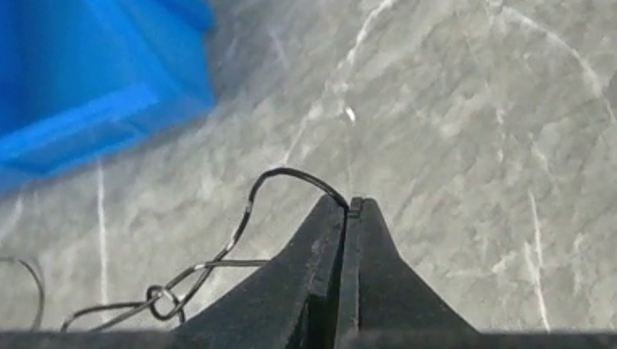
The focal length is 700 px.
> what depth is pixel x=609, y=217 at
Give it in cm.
30.0 cm
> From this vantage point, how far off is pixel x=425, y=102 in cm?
34.5 cm
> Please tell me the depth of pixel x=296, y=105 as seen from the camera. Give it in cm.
37.4 cm
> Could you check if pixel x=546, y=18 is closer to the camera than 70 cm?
Yep
